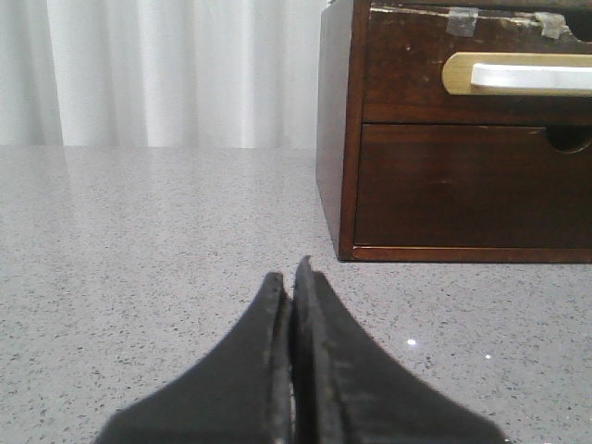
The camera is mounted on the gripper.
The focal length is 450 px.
distance from camera to the surface at (259, 258)? 380 millimeters
I need to know if the surface at (559, 154) is closer than 170 millimeters to the camera. nope
Need the farther of the surface at (464, 230) and the surface at (92, 80) from the camera. the surface at (92, 80)
What's the distance from my viewpoint to the surface at (432, 35)? 320 millimeters
Of the two, the surface at (381, 106) and the surface at (306, 293), which one is farther back? the surface at (381, 106)
